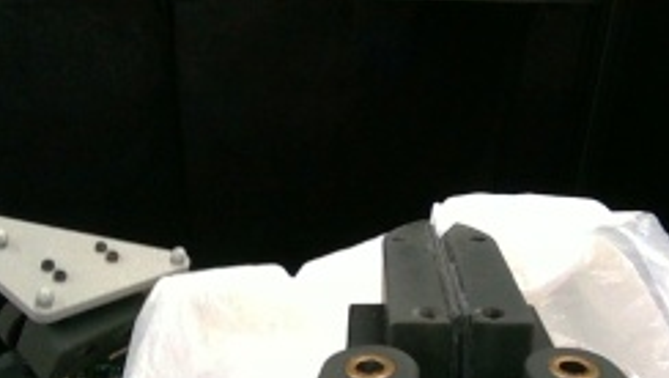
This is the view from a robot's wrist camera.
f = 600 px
**Question:** What's the camera's distance to pixel (429, 157)?
**Answer:** 146 centimetres

**Question:** What's the camera's distance to pixel (612, 99)?
**Answer:** 150 centimetres

**Question:** What's the camera's distance to pixel (132, 53)?
**Answer:** 116 centimetres

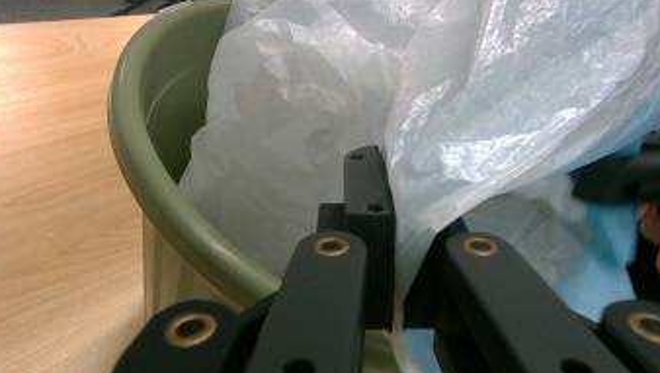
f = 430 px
**Question:** What's the camera's distance to pixel (43, 14)?
**Answer:** 146 centimetres

**Question:** What's the camera's distance to pixel (598, 206)?
**Answer:** 17 centimetres

**Question:** What's the camera's distance to pixel (567, 77)?
**Answer:** 10 centimetres

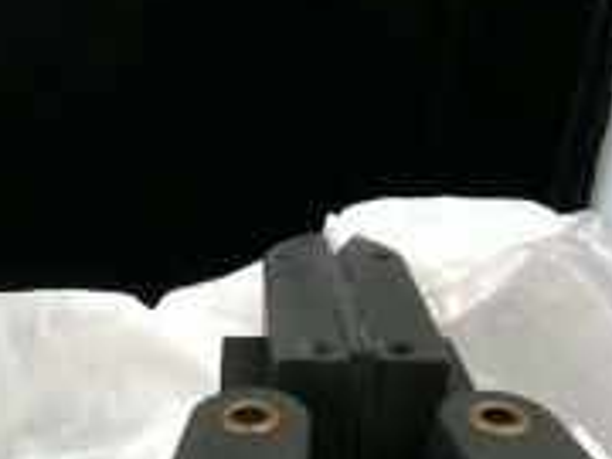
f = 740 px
**Question:** What's the camera's distance to pixel (32, 260)?
**Answer:** 138 centimetres

**Question:** What's the camera's distance to pixel (389, 348)?
**Answer:** 8 centimetres

**Question:** What's the camera's distance to pixel (406, 423)?
**Answer:** 8 centimetres

